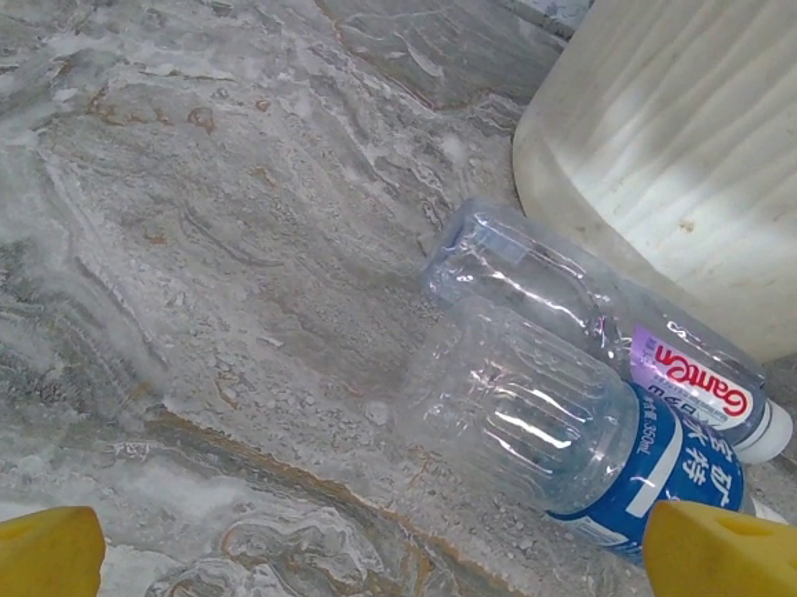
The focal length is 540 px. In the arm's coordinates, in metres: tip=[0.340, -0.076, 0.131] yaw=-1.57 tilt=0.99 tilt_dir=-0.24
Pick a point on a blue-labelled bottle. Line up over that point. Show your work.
Blue-labelled bottle: pixel (538, 423)
Where the gripper would land: (257, 580)
Error right in the image ≈ 0.082 m
Error up in the image ≈ 0.048 m
Image right, in the arm's axes = (cos(yaw), sin(yaw)) = (cos(-1.57), sin(-1.57)) = (0.001, -1.000)
Image up, in the arm's axes = (-sin(yaw), cos(yaw)) = (1.000, 0.001)
Move = error right · image right + error up · image up = 0.082 · (0.001, -1.000) + 0.048 · (1.000, 0.001) = (0.048, -0.082) m
New position = tip + move = (0.340, -0.076) + (0.048, -0.082) = (0.388, -0.158) m
Length of the move = √(0.048² + (-0.082)²) = 0.095 m
Lined up to begin with (within 0.02 m)? 0.095 ≥ 0.02, so no
